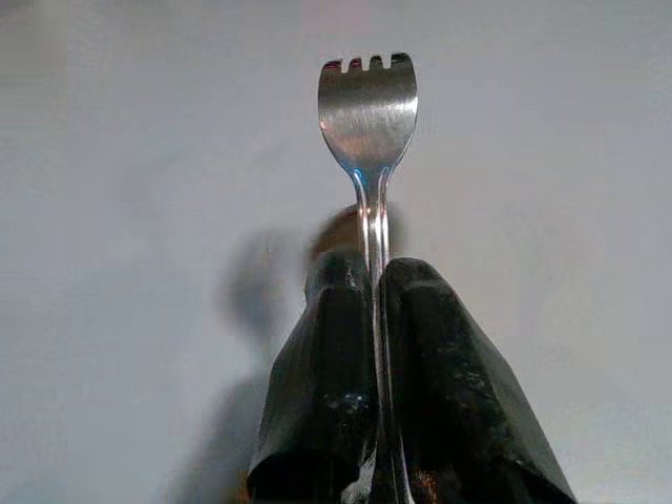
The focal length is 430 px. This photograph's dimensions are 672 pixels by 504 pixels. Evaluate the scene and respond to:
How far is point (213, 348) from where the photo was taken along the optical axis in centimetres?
14.0

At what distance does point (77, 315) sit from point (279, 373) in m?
0.119

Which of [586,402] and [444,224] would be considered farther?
[444,224]

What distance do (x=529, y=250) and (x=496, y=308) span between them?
29 millimetres

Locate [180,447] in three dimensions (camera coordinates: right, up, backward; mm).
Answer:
(-44, -57, -120)

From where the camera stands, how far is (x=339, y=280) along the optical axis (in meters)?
0.083

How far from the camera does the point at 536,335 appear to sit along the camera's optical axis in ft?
0.434

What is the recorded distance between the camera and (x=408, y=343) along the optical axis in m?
0.071

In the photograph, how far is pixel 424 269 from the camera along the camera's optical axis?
8.9cm

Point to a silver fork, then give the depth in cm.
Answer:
(368, 104), 11.5 cm

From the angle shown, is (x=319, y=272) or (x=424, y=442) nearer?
(x=424, y=442)

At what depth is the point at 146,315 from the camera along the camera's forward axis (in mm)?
150

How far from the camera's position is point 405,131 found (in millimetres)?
115

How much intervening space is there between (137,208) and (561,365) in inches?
6.81

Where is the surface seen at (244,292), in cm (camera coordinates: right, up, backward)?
(-3.3, -1.6, -15.4)

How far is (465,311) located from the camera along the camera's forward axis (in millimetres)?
74
